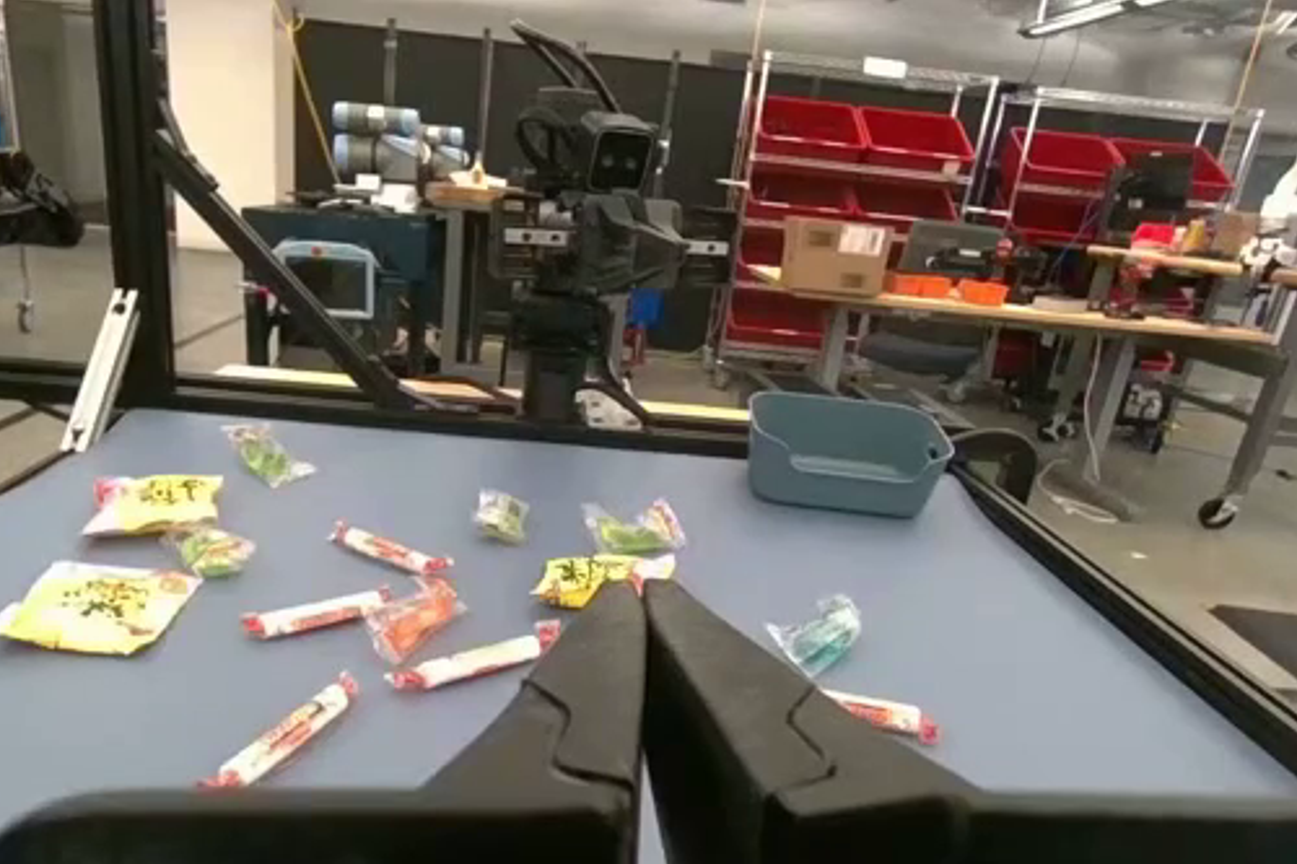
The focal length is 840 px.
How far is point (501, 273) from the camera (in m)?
0.567
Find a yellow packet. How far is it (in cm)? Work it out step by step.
Pixel: (149, 504)
Endpoints: (97, 504), (214, 504)
Size in pixels = 214 - 97 = 117 px
True size ≈ 6.9 cm
Distance from the camera = focal length · true size / size in pixels = 840 · 6.9 / 117 = 49.5 cm
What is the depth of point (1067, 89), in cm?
445.3
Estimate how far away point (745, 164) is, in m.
4.008
